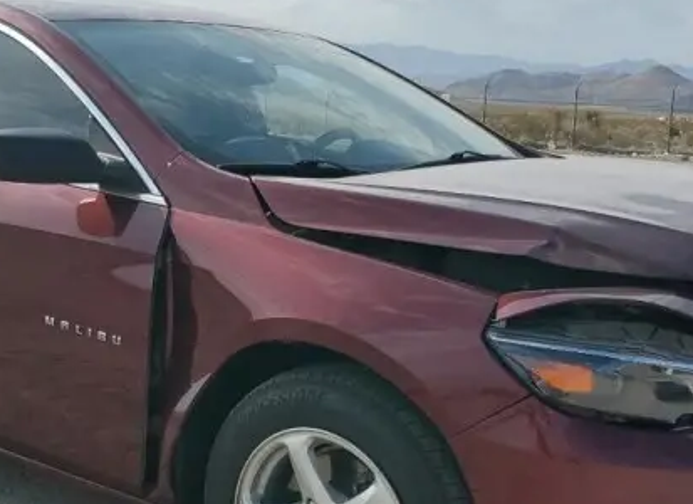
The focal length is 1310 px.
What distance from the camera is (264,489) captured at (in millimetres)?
3204

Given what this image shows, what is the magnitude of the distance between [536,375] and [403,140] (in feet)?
4.80

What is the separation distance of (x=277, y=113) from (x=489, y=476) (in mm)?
1467

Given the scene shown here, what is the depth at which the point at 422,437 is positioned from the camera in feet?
9.53

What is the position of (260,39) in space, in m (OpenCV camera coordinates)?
(-0.29, -0.70, 4.38)

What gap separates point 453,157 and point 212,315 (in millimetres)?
1112

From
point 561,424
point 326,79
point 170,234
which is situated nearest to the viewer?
point 561,424

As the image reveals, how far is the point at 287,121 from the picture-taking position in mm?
3853

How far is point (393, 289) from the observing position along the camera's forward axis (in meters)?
2.98

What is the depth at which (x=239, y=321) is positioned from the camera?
3.21 meters

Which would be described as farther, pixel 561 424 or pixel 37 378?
pixel 37 378

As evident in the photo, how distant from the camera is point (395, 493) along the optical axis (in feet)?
9.64

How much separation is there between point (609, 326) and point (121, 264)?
1.30 metres

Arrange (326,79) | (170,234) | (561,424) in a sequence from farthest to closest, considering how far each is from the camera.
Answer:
(326,79) → (170,234) → (561,424)

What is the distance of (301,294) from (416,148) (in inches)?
42.5

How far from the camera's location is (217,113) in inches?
147

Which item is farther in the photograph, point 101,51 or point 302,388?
point 101,51

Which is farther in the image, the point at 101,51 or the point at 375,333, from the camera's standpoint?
the point at 101,51

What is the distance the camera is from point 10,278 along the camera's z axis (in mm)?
3671

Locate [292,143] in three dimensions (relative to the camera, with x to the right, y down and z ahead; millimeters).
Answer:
(-153, -307, 3738)

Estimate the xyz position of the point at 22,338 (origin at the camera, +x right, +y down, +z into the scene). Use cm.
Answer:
(-91, 24, 366)

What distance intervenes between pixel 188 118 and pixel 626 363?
4.87 feet

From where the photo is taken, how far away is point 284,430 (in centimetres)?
312
